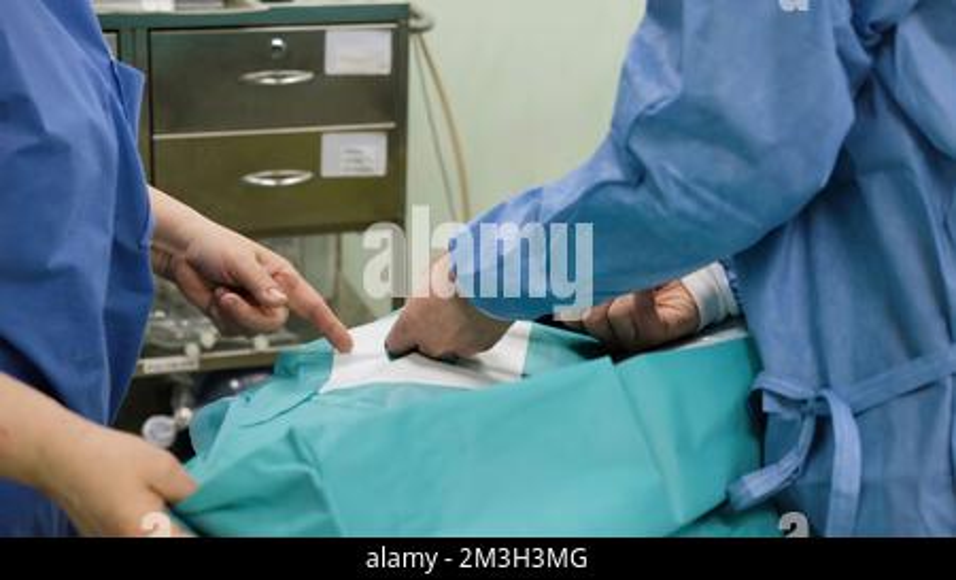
### Of the teal fabric at (487,451) and the cabinet drawer at (266,79), which one is farther from the camera?
the cabinet drawer

### Please give distance of the cabinet drawer at (266,79) from the teal fabric at (487,451). Report lengths in metres. Roughly is fine.
1.8 metres

